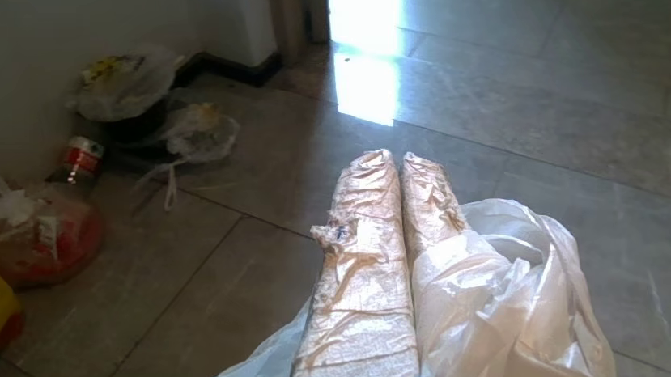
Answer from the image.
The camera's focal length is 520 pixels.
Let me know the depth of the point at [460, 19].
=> approx. 150.0 centimetres
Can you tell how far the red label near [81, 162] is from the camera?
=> approx. 103.3 centimetres
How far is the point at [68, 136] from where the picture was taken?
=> approx. 106.0 centimetres
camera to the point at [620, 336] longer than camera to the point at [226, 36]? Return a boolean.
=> false
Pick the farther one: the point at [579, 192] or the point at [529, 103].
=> the point at [529, 103]
